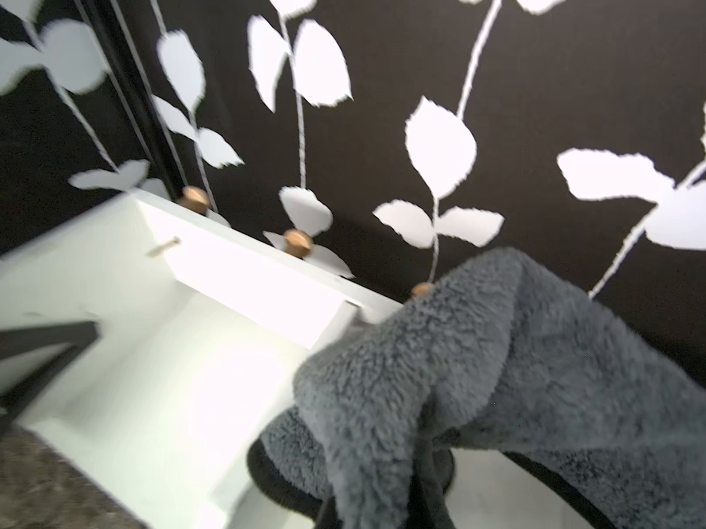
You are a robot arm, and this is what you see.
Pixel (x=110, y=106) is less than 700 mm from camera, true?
yes
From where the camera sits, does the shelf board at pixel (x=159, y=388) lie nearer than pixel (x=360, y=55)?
yes
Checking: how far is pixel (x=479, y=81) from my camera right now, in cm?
27.2 cm
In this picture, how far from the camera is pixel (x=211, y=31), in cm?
38.5 cm
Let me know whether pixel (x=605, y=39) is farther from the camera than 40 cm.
no
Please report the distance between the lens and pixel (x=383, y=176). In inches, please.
15.2 in
